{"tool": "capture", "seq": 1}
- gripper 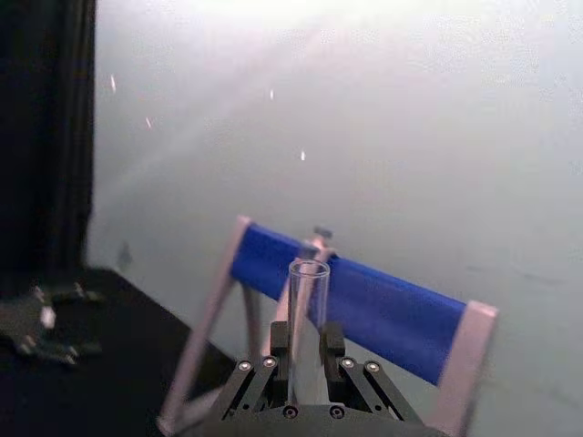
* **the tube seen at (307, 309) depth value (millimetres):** 142
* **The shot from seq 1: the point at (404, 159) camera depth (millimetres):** 420
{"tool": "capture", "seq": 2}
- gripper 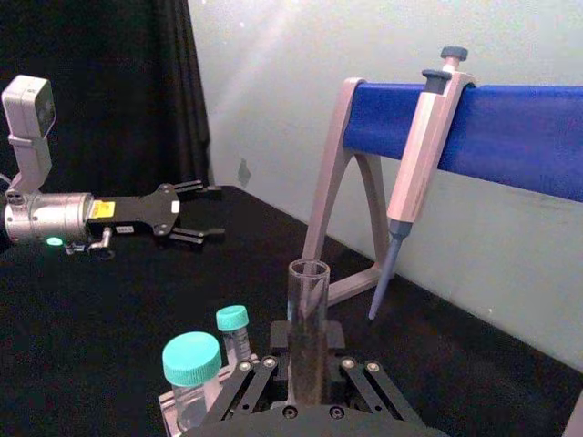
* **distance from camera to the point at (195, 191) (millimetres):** 452
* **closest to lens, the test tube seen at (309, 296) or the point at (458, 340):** test tube seen at (309, 296)
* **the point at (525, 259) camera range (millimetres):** 373
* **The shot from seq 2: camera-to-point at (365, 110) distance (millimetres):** 360
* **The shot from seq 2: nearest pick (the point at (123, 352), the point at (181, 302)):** point at (123, 352)
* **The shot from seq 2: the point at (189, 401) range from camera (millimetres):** 215
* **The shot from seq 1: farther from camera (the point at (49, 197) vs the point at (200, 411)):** point at (49, 197)
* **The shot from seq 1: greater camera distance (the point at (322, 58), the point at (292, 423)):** point at (322, 58)
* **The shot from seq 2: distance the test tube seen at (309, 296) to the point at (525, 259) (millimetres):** 335
